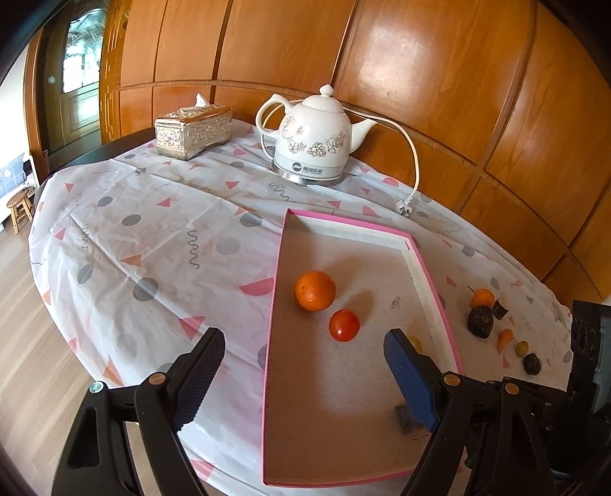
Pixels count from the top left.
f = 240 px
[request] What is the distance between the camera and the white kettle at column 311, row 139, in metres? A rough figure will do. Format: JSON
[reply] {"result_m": 0.37}
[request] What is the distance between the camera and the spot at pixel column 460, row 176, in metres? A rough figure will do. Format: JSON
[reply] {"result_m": 0.42}
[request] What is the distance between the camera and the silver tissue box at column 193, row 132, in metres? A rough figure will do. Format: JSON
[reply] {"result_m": 0.40}
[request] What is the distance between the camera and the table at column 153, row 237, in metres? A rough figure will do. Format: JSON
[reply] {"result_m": 0.26}
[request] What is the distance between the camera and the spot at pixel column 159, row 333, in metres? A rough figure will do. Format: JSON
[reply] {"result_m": 0.18}
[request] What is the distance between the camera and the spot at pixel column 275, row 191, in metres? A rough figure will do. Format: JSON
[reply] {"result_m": 0.38}
